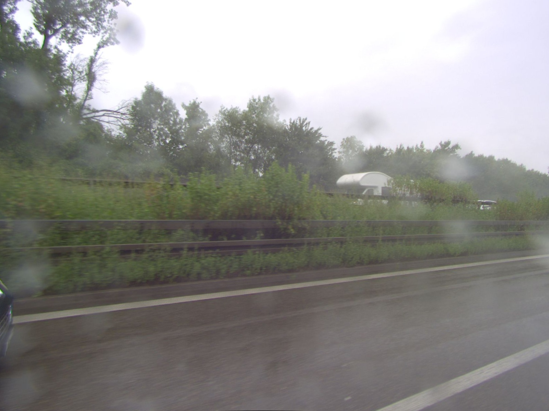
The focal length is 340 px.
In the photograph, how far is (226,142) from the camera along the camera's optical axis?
3745cm

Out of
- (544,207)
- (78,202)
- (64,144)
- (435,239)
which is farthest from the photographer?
(64,144)

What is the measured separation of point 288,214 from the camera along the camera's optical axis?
8.18 m

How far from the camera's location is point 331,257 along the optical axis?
8.40 m

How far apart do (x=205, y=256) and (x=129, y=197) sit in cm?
231

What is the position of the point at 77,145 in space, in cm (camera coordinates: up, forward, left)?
(444, 2566, 1522)

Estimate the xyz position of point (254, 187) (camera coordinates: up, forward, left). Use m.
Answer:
(0.42, 8.00, 0.49)

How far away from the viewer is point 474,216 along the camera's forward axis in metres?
13.6

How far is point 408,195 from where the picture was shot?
13866mm

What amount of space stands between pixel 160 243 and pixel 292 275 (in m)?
2.88

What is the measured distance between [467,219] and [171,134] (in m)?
25.2

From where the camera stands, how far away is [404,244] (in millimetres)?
9964

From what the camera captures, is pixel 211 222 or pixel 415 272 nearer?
pixel 211 222

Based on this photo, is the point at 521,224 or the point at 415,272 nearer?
the point at 415,272

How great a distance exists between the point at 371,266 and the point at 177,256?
507 cm

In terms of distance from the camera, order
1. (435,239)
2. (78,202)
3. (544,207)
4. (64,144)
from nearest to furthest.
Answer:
(78,202) → (435,239) → (544,207) → (64,144)

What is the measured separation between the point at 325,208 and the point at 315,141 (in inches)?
1086

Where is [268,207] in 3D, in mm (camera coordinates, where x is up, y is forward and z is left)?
(-41, 7617, 141)

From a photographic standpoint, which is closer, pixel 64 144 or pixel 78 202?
pixel 78 202

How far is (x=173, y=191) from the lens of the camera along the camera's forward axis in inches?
276

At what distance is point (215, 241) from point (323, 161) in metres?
28.9

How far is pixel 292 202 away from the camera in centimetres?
802

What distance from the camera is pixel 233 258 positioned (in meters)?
7.23
